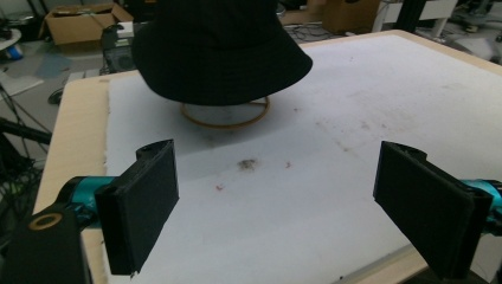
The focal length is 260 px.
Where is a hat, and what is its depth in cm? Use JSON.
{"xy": [218, 56], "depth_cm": 30.7}
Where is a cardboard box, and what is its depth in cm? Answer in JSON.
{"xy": [349, 15], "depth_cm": 251.3}
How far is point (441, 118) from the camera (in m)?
0.43
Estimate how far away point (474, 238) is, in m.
0.06
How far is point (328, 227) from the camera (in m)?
0.28
